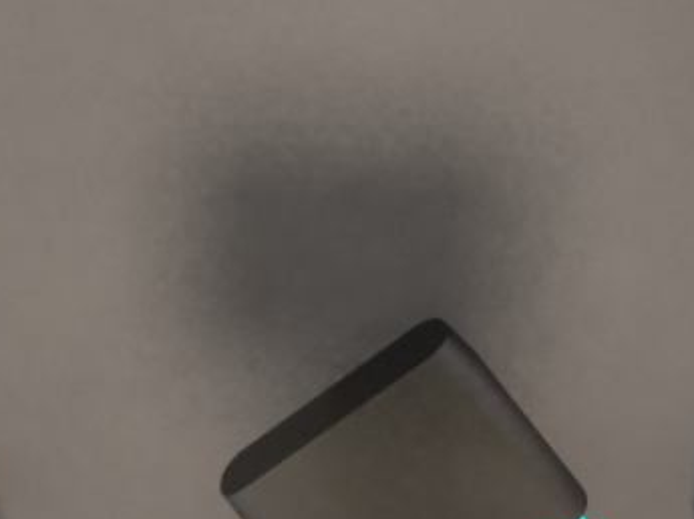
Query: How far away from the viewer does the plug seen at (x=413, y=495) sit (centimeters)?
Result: 9.8
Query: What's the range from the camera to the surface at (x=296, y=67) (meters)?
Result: 0.088
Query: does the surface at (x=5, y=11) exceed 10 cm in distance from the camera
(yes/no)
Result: no
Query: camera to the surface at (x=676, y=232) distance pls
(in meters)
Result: 0.100
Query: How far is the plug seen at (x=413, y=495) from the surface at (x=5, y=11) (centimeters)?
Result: 7.6
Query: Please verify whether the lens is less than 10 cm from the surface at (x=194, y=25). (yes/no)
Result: yes
